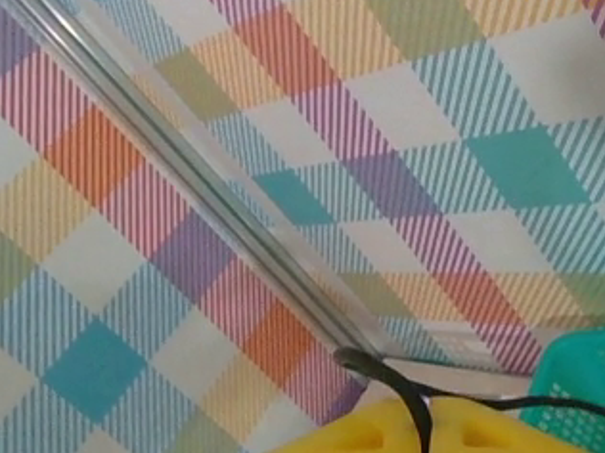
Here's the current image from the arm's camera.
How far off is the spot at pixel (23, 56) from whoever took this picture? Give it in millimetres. 874
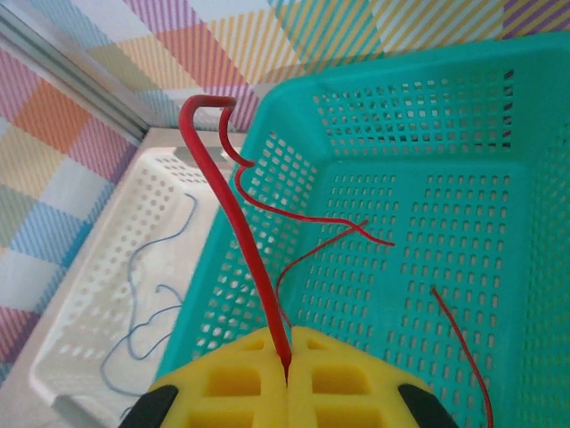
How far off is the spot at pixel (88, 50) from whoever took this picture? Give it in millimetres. 499
